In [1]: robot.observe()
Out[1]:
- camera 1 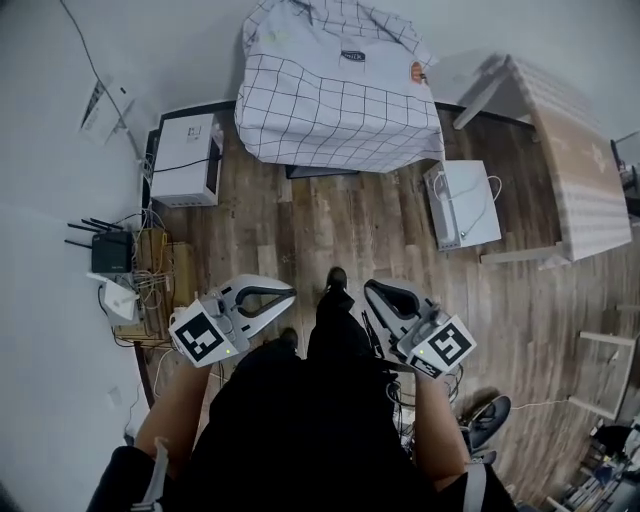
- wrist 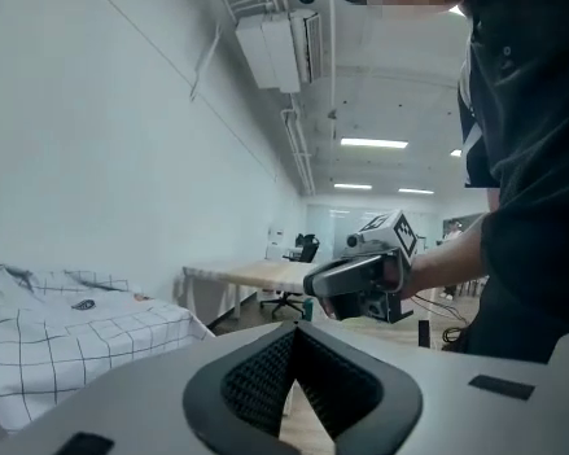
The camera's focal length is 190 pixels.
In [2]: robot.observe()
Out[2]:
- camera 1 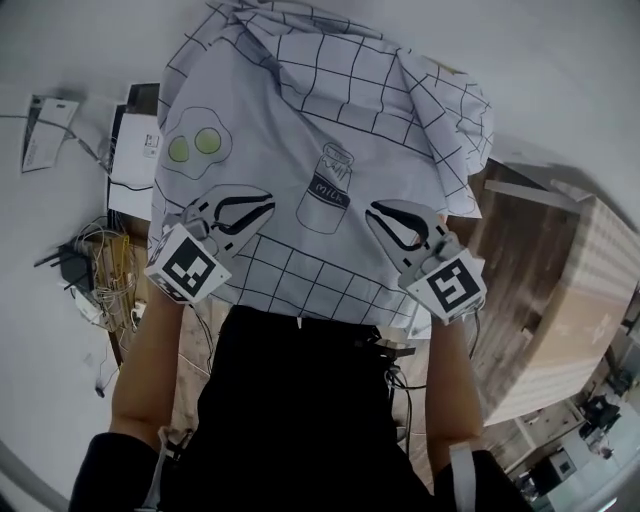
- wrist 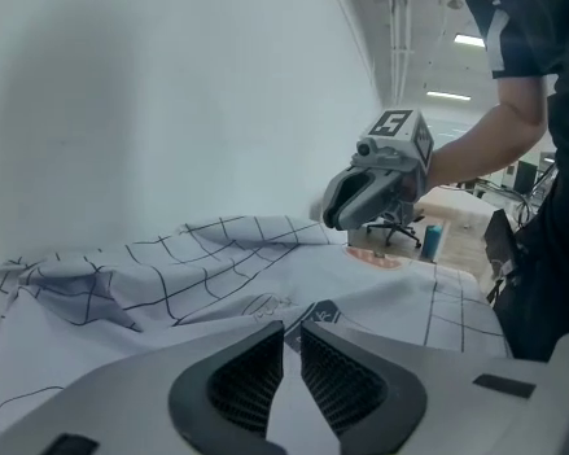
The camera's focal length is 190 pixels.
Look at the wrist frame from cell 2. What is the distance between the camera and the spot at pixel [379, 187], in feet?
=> 0.7 ft
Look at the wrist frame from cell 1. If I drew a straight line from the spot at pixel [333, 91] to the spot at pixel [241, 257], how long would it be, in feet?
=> 8.2 ft
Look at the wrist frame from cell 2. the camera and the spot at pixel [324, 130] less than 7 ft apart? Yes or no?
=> yes
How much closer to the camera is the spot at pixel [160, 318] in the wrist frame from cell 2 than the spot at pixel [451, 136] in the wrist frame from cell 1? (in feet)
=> 10.1 ft
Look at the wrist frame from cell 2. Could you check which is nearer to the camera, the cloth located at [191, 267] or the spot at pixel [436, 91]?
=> the cloth located at [191, 267]
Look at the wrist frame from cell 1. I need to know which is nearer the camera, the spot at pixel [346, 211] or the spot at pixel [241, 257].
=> the spot at pixel [241, 257]
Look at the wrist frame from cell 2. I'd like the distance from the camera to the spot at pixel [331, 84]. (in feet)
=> 3.4 ft
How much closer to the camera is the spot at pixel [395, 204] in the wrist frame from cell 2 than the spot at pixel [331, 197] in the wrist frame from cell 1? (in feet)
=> 17.0 ft
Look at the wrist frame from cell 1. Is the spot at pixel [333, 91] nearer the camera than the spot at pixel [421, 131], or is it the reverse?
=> the spot at pixel [333, 91]
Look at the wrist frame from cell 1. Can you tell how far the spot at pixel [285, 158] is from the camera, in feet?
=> 14.4 ft
